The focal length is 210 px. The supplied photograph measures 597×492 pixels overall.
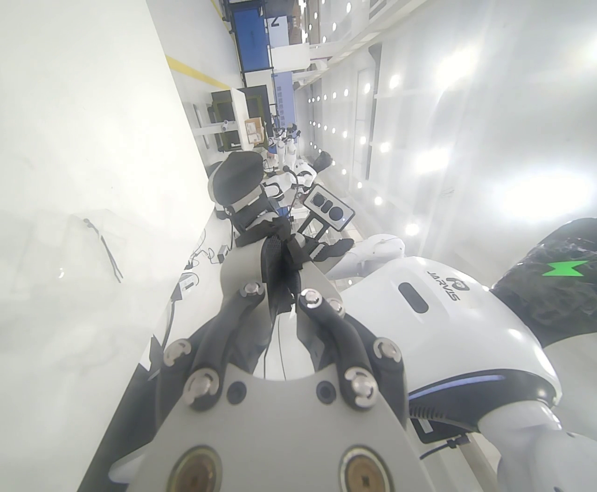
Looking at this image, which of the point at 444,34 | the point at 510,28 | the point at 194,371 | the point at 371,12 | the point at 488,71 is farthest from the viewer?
the point at 371,12

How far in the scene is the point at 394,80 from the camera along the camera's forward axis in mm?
4159

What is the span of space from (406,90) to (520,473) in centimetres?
524.3

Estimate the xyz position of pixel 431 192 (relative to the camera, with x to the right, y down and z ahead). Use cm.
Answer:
(260.9, -94.0, 375.8)

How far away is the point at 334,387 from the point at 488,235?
162.06 inches

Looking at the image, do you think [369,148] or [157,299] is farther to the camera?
[369,148]

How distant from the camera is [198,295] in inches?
73.80

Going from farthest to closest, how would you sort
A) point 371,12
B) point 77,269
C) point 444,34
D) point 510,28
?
1. point 371,12
2. point 444,34
3. point 510,28
4. point 77,269

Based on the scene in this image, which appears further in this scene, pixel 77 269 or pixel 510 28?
pixel 510 28

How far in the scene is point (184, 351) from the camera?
0.07 meters

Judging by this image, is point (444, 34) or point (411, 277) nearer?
point (411, 277)

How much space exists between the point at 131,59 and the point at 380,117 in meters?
5.55

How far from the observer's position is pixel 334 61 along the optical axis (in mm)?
5757

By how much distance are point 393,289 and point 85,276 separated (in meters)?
0.49

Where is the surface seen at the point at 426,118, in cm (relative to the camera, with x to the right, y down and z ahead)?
(242.6, -218.1, 361.2)

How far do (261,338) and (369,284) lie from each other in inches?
16.22

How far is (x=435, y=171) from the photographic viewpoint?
11.865 feet

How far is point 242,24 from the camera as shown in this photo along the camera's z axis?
4260 mm

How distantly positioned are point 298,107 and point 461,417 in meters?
7.65

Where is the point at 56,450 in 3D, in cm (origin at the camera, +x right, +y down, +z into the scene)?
(-23.7, 21.2, 21.4)

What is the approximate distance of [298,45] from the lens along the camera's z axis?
17.053 ft

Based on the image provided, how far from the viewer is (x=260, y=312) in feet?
0.30

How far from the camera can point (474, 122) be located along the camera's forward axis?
9.540 ft
